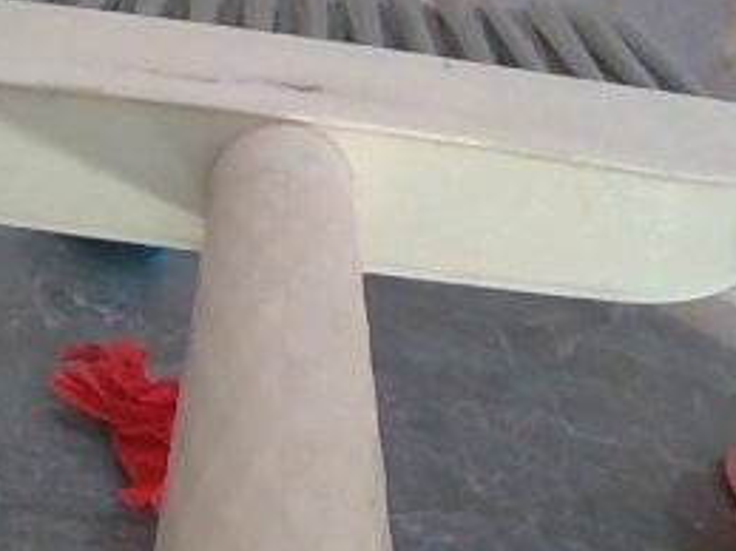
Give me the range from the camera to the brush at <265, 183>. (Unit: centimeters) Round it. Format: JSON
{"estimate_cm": 14}

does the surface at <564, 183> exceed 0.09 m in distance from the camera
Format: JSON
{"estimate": true}

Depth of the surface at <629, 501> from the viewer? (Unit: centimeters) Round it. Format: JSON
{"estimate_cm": 51}

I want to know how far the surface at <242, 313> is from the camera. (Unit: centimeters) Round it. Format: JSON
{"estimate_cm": 11}

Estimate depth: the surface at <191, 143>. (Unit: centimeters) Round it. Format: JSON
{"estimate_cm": 15}

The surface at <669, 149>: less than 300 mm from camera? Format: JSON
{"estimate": true}

